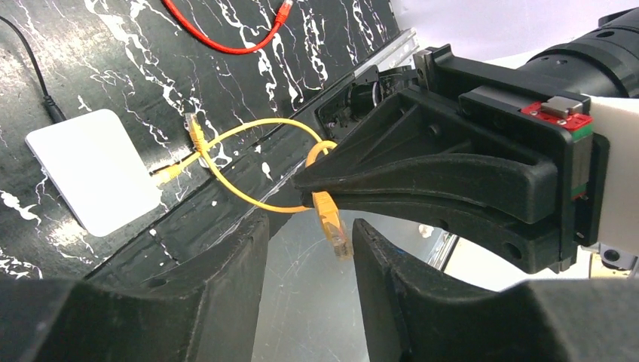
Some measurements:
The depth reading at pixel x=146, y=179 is 32 cm.
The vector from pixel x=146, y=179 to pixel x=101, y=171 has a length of 4 cm.
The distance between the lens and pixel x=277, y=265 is 47 cm.
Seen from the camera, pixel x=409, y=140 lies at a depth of 16 cm.
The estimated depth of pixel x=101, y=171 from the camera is 29 cm.
